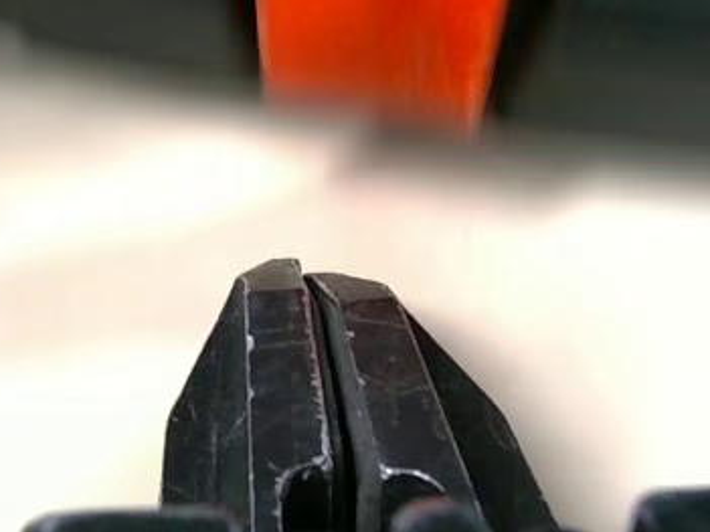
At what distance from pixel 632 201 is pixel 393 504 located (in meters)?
0.07

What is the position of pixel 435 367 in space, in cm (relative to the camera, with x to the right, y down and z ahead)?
(0.7, 1.0, 7.7)

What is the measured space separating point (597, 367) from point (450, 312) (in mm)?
20

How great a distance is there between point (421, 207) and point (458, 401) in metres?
0.05

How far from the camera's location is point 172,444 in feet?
0.22

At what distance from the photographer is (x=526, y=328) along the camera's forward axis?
11.2 centimetres

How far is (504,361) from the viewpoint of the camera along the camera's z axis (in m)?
0.11

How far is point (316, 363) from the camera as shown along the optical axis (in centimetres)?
7.3

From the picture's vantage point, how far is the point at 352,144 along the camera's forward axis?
0.13m

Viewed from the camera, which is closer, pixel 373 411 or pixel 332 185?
pixel 373 411

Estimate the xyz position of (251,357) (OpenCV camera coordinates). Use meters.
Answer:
(-0.009, 0.008, 0.072)

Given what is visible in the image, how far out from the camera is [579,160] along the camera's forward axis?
121mm

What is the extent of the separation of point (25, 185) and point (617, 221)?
0.09m

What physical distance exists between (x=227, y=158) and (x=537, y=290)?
0.05 metres

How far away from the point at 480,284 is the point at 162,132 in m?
0.06

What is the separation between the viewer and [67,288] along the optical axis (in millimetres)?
115

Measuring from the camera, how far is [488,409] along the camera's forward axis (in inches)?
2.89

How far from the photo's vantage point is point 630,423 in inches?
4.16

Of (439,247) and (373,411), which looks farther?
(439,247)

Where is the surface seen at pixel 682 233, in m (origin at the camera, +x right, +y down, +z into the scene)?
(0.045, -0.004, 0.117)
